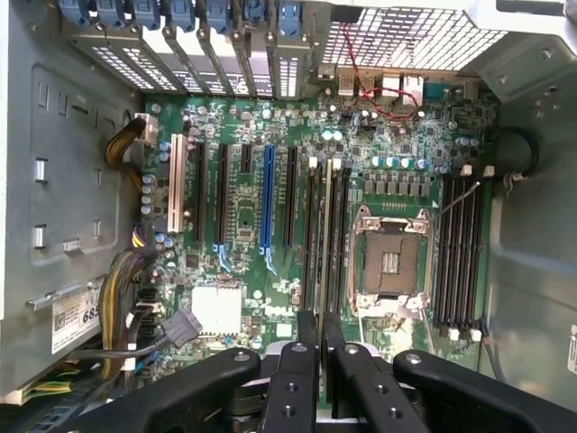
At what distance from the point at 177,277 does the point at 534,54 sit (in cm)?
31.4

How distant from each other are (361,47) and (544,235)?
0.195 metres

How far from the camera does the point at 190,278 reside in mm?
322

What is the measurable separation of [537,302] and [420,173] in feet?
0.449

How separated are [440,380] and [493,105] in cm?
30.8

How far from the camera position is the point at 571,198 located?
0.240 meters

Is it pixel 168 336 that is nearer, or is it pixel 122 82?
pixel 168 336

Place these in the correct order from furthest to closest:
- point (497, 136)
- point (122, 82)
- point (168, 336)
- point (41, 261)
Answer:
point (497, 136)
point (122, 82)
point (168, 336)
point (41, 261)

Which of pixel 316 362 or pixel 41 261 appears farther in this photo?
pixel 41 261

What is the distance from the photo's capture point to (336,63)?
0.277 metres

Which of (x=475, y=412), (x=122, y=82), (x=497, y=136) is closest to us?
(x=475, y=412)

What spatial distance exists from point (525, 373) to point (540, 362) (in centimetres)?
2.1

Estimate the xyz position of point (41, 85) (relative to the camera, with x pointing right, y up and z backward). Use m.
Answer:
(-0.137, 0.076, -0.196)

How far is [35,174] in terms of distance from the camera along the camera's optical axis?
0.640ft

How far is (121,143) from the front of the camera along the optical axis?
0.249 metres

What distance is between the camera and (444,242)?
1.055 ft

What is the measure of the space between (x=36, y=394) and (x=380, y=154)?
329mm

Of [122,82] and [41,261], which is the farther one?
[122,82]

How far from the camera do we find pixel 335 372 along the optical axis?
4.22 inches

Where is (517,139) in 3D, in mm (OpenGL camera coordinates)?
(189, 67, -289)

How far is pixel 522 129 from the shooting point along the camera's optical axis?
28.4 centimetres

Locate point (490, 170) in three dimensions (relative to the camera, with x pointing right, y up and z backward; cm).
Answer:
(17.4, 4.3, -30.2)

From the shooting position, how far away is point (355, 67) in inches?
10.98
